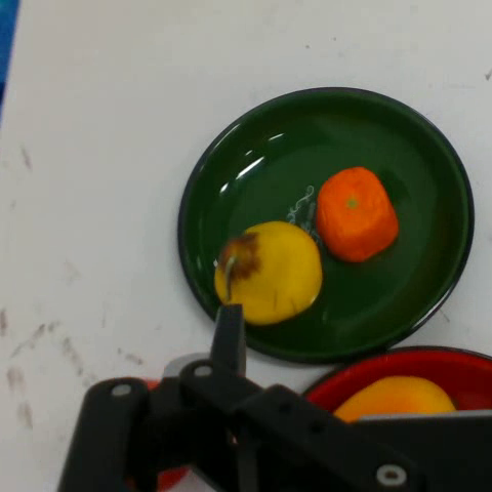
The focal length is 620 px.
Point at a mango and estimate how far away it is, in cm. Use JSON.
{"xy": [397, 398], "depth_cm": 38.7}
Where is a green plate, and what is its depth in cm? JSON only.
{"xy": [412, 133], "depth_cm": 49.5}
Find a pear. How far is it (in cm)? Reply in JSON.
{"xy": [271, 272], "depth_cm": 41.4}
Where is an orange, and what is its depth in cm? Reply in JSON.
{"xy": [357, 215], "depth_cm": 44.1}
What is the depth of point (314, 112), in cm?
52.4
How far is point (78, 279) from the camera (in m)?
0.519
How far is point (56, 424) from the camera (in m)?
0.474
